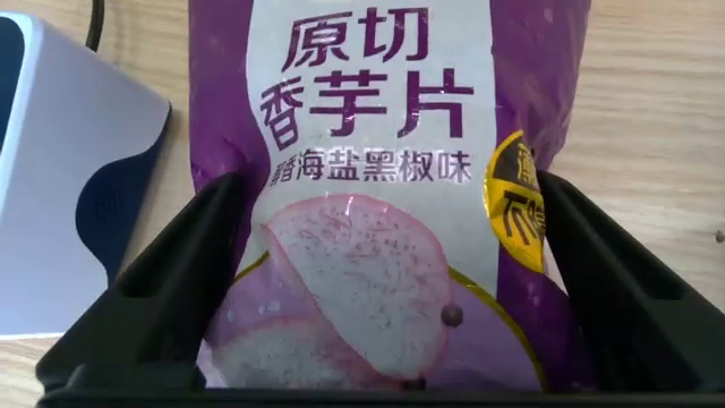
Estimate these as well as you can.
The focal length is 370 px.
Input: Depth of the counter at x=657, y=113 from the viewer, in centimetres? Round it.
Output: 18 cm
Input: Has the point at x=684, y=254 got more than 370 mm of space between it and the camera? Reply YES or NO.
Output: NO
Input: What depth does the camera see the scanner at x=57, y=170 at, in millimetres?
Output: 138 mm
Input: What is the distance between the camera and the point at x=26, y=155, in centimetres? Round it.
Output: 13 cm
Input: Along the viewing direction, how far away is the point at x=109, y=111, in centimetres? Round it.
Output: 15 cm
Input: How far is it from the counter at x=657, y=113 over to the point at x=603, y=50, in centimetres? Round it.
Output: 4 cm
